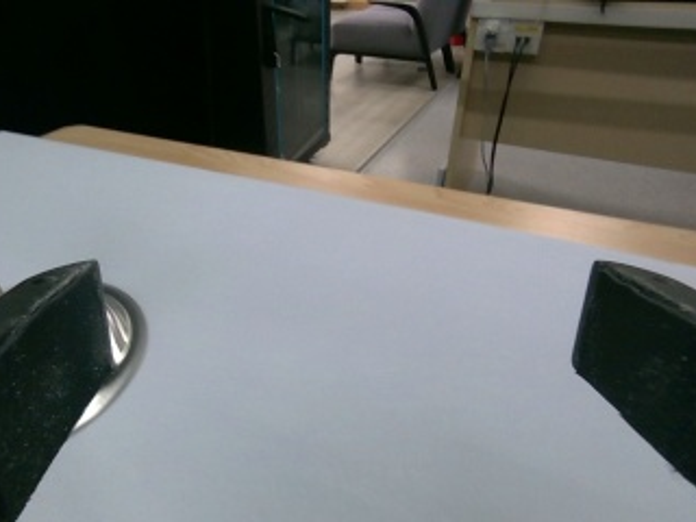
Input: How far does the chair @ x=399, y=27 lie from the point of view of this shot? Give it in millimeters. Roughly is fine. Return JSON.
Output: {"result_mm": 2908}
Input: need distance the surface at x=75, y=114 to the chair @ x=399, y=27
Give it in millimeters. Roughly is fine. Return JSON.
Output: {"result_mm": 2286}
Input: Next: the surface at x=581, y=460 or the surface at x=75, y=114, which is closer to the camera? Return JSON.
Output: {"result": "surface at x=581, y=460"}
